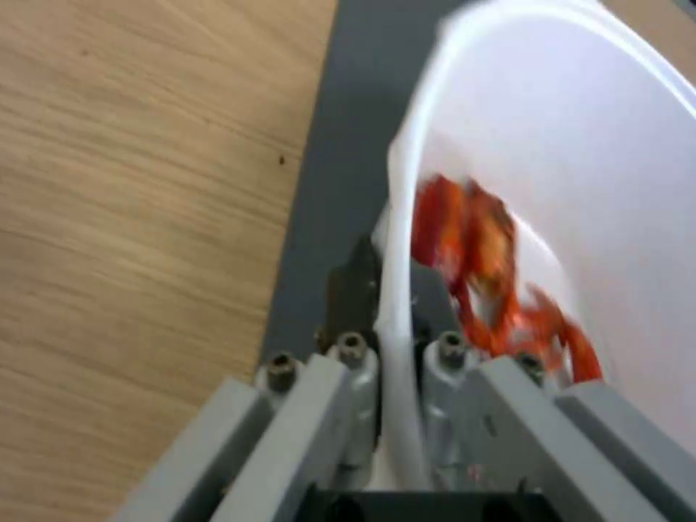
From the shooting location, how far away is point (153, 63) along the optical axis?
174mm

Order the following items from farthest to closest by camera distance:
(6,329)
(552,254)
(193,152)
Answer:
(552,254) → (193,152) → (6,329)

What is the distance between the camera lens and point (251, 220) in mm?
171

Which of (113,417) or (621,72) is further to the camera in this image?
(621,72)

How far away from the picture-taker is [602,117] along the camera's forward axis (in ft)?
0.61

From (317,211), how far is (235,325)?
0.198 ft

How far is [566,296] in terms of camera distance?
21.8 centimetres

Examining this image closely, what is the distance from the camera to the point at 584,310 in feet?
0.71

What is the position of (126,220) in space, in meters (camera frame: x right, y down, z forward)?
(-0.095, -0.014, 0.150)

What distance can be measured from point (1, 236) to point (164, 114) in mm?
73

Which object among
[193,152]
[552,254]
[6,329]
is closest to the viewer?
[6,329]

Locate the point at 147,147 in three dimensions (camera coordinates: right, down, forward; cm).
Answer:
(-9.3, -4.0, 16.2)

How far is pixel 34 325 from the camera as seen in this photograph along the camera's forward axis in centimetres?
12.8

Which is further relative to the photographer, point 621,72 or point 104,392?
point 621,72

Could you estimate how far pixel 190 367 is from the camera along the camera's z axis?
144mm

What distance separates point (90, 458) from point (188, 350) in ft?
0.14

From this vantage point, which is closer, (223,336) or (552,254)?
(223,336)

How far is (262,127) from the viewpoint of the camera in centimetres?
18.8

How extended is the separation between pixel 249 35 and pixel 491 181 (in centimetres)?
15.5

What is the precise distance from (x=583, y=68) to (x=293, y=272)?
16.5 cm

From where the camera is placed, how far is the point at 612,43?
0.17 meters

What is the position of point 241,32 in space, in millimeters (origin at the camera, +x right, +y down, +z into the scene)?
(-61, -98, 200)
